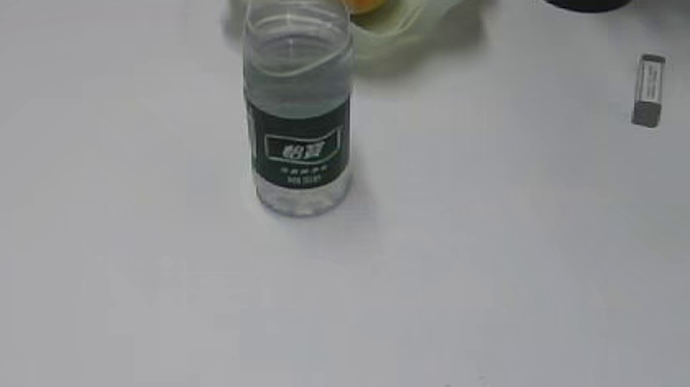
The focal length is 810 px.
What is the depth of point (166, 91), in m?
0.570
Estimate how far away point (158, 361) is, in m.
0.416
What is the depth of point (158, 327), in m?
0.432
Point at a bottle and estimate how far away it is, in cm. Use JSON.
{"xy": [298, 23], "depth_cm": 39.7}
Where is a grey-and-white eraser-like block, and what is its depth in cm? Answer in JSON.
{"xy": [651, 64], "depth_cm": 55.0}
